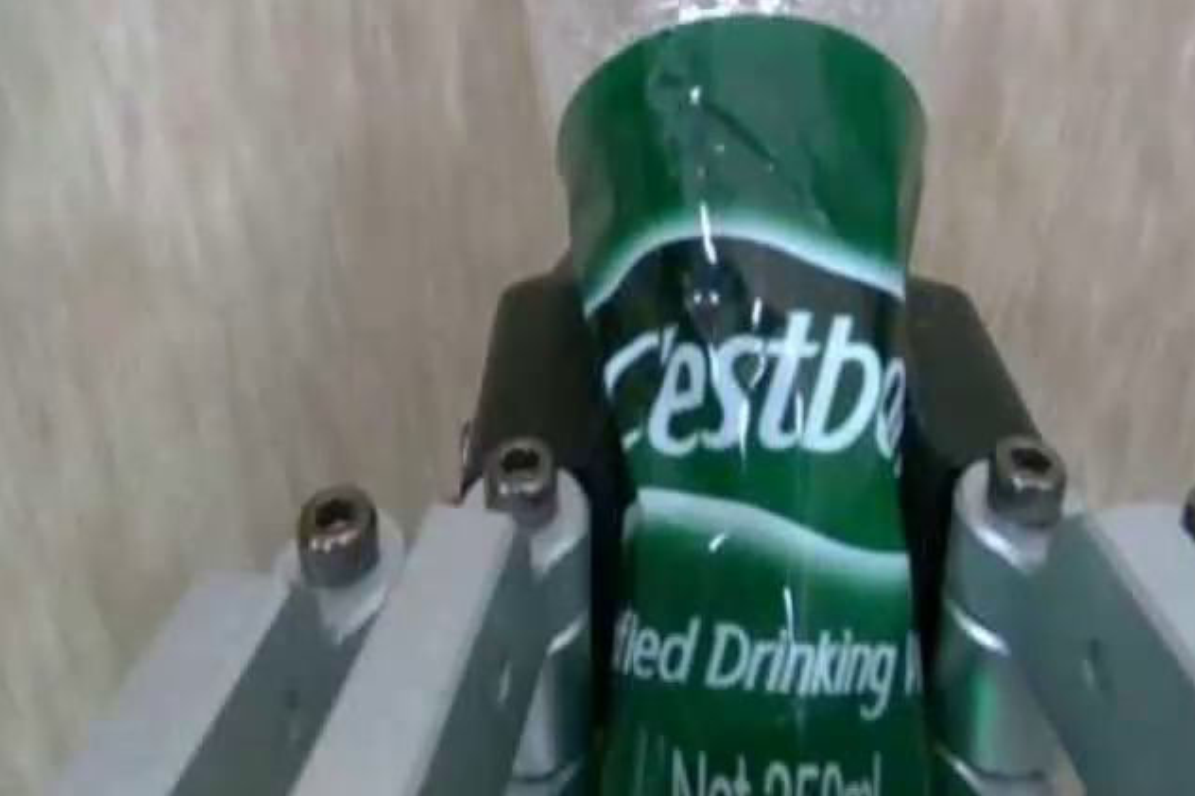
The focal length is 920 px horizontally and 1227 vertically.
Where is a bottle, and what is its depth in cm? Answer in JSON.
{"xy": [757, 709], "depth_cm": 8.6}
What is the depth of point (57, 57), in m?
0.206
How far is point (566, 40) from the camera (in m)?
0.115
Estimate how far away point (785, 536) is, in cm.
8.9
